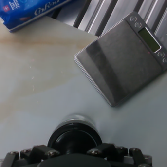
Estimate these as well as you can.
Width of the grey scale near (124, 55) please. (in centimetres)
12.6
